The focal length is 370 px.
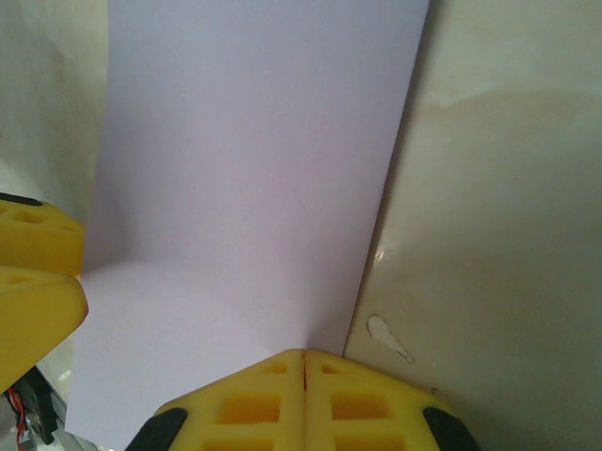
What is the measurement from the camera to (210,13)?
84 mm

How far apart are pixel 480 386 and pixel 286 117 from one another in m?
0.07

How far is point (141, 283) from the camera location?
0.424 ft

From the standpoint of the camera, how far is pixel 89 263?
13.8 centimetres

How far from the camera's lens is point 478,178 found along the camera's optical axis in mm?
58

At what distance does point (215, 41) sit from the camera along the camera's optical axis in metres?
0.09

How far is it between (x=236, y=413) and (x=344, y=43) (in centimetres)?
7.2

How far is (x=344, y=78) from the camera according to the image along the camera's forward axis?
0.07m

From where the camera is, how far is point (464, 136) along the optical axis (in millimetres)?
58

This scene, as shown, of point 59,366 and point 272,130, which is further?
point 59,366

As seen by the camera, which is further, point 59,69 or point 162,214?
point 59,69

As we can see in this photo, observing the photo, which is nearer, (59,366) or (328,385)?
(328,385)

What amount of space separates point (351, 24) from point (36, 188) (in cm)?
19.2

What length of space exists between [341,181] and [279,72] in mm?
26

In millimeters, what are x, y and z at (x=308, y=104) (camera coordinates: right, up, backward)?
(2, 25, -74)

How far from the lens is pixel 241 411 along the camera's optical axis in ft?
0.24

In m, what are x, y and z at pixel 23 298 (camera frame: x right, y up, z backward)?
(-0.072, -0.018, -0.095)
